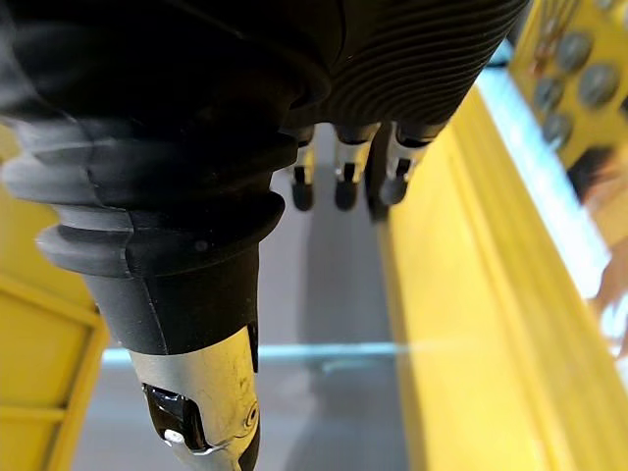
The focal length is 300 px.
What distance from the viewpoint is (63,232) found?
5.9 centimetres

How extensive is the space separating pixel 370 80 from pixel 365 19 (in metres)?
0.019

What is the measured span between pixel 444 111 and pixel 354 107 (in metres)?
0.036

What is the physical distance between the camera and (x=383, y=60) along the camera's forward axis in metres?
0.076

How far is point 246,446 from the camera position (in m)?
0.099

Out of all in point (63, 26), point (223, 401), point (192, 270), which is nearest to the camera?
point (63, 26)

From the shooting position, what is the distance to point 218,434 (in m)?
0.090

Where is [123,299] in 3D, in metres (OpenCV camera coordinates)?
(-0.041, 0.012, 0.067)

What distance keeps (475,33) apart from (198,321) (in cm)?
10.0

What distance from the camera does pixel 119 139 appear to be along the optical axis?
0.167 feet

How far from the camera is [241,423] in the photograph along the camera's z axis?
0.310 feet

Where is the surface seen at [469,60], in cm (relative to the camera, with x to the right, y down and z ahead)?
(4.5, -5.2, 8.3)

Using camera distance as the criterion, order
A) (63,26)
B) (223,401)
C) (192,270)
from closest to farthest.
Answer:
(63,26), (192,270), (223,401)

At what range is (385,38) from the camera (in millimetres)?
70

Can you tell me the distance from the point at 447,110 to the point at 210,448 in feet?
0.449

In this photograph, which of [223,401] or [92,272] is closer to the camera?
[92,272]

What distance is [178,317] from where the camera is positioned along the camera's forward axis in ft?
0.235

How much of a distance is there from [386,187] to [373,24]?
0.110 metres

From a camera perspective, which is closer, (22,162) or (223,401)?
(22,162)

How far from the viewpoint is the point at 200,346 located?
7.8 cm

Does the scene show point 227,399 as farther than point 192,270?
Yes

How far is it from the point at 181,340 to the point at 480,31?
10.9 cm

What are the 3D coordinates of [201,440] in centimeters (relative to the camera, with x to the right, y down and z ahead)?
(-3.1, 5.8, 8.8)
